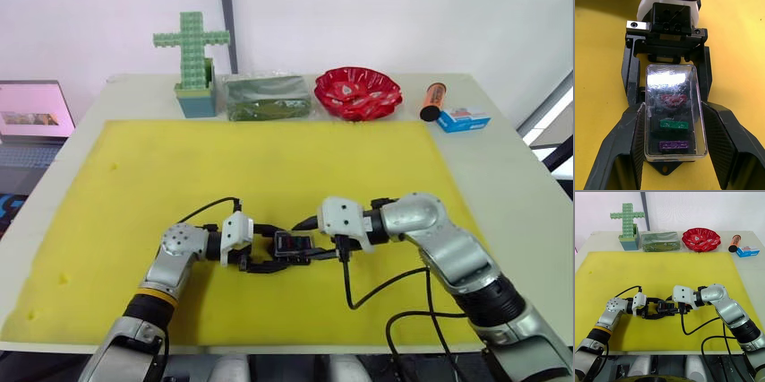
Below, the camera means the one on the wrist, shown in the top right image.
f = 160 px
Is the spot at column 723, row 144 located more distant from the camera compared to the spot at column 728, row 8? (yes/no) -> No
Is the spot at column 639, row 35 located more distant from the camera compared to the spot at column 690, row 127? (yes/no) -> Yes
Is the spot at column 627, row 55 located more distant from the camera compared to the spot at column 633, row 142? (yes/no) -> Yes
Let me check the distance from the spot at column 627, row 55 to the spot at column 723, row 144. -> About 11.0 cm
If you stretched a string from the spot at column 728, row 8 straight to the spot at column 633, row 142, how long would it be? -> About 28.1 cm
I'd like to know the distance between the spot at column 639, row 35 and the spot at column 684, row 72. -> About 5.7 cm
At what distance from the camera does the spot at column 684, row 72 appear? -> About 12.3 cm
